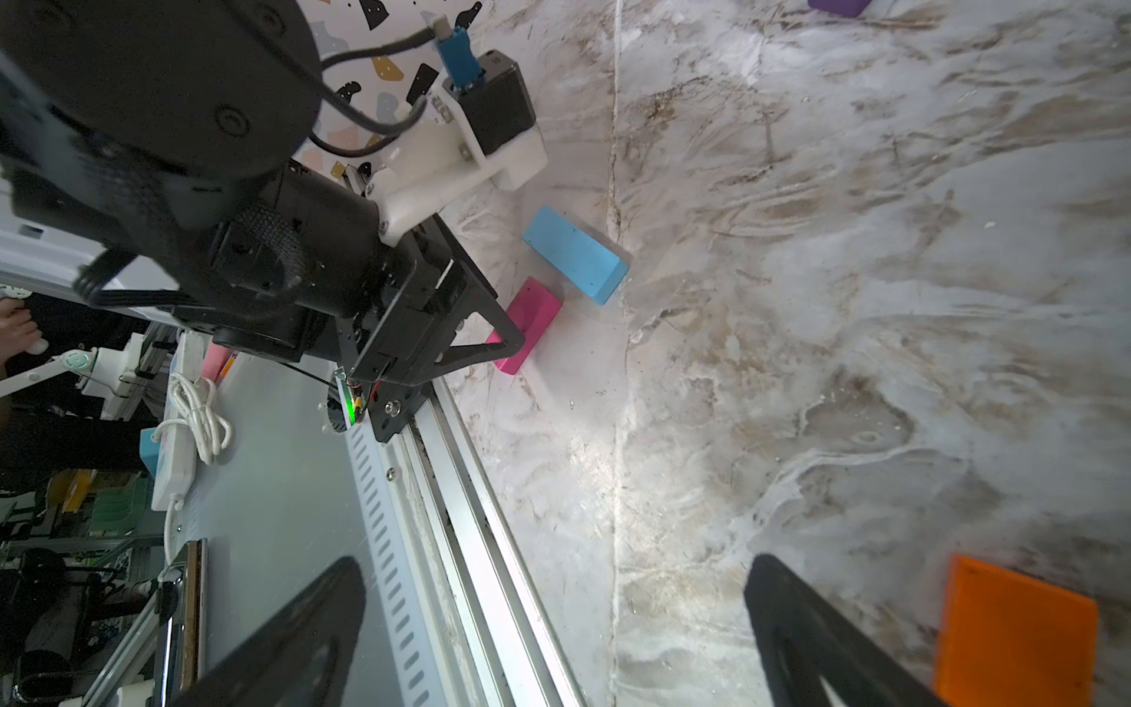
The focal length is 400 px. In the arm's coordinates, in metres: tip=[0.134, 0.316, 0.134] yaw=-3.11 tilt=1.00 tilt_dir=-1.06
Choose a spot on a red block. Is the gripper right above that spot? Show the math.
Red block: at (532, 310)
Spot straight below the gripper: (707, 550)
Gap right in the image ≈ -0.091 m
Gap up in the image ≈ 0.132 m
Image right, in the arm's axes = (cos(yaw), sin(yaw)) = (cos(-3.11), sin(-3.11)) = (-1.000, -0.032)
Image up, in the arm's axes = (-sin(yaw), cos(yaw)) = (0.032, -1.000)
Move = gap right × image right + gap up × image up = -0.091 × (-1.000, -0.032) + 0.132 × (0.032, -1.000) = (0.095, -0.129) m
New position = tip + move = (0.134, 0.316) + (0.095, -0.129) = (0.229, 0.187) m
Length of the move = √(0.095² + (-0.129)²) = 0.160 m
Lined up (within 0.02 m)? 0.160 ≥ 0.02, so no
